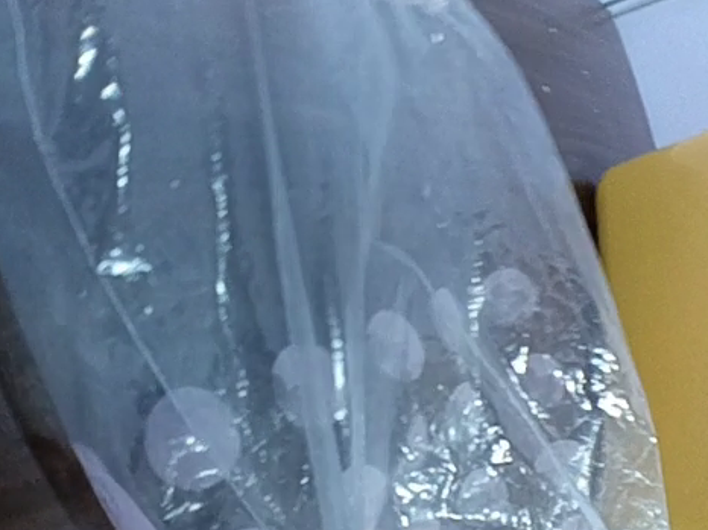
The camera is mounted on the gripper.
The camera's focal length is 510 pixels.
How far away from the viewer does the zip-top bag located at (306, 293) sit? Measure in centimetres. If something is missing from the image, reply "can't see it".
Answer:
15.2cm
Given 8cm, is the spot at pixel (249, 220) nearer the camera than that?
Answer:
Nope
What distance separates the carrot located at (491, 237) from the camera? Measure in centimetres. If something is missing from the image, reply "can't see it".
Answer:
can't see it
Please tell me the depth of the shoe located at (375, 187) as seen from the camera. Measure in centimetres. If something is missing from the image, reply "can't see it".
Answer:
can't see it
